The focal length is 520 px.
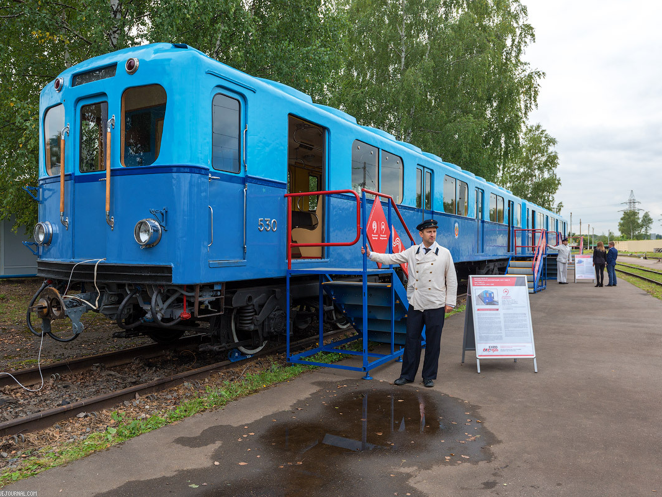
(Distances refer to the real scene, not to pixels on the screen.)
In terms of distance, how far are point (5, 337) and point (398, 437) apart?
298 inches

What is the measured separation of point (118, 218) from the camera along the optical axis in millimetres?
5777

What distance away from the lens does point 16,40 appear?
14.6m

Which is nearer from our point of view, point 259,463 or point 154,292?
point 259,463

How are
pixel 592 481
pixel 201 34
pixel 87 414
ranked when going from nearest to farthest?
pixel 592 481 → pixel 87 414 → pixel 201 34

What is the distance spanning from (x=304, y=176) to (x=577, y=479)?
25.5 ft

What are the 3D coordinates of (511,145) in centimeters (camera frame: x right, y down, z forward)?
(917, -525, 2658)

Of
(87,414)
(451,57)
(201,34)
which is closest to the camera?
(87,414)

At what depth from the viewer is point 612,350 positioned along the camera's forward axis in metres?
8.38

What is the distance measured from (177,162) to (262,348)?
10.3 ft

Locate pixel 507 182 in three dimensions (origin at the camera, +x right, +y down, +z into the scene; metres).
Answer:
(15.29, -5.67, 45.22)

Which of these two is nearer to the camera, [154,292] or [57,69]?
[154,292]

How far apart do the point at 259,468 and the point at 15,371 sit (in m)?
3.97

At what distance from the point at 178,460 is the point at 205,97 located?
3687 mm

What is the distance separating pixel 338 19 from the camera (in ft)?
52.2

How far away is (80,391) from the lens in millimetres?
5868

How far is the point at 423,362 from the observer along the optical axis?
281 inches

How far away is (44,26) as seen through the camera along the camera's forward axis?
40.5ft

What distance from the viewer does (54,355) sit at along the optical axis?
7.53 meters

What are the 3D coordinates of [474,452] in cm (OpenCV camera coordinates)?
(118, 167, 428)

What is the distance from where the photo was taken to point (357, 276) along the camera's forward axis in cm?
904

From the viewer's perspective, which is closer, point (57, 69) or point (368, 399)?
point (368, 399)

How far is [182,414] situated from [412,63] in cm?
2251
